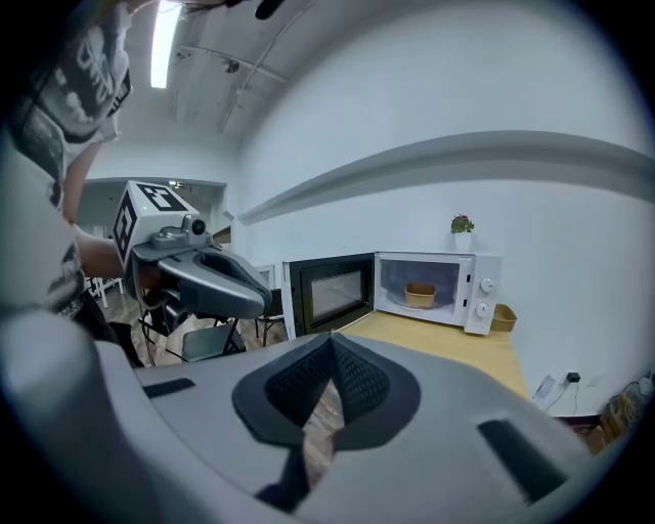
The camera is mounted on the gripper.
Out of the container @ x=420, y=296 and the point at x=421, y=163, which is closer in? the container @ x=420, y=296
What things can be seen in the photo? Microwave, baskets, potted plant, table, chairs, person, grippers
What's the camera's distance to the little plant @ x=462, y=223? 52.6cm
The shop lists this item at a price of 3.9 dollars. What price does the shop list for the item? The shop lists it at 3.9 dollars.
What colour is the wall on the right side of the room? The wall is white.
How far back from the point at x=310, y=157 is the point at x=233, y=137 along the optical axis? 128.4cm
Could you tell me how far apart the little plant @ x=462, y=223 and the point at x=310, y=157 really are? 111.3cm
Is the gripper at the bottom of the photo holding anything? No, nothing
